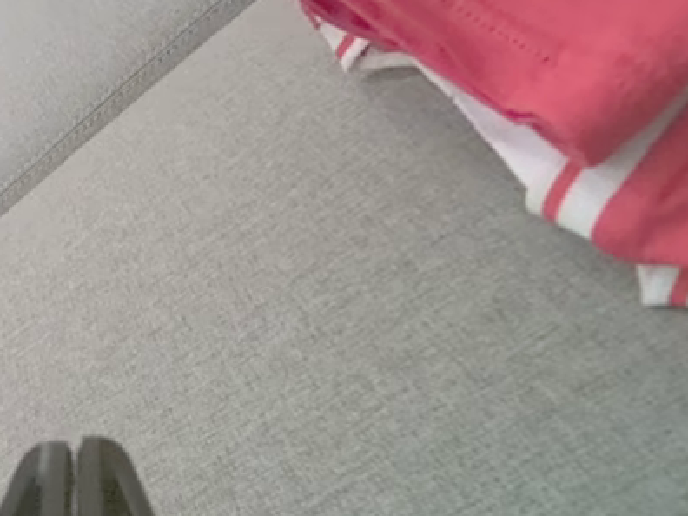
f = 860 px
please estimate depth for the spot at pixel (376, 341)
about 21.8 centimetres

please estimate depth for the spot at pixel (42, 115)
about 59.7 centimetres

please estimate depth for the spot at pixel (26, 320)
about 30.7 centimetres

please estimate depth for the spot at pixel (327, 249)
about 25.0 centimetres

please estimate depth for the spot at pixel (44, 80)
about 61.6 centimetres

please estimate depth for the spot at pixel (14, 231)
about 38.8 centimetres

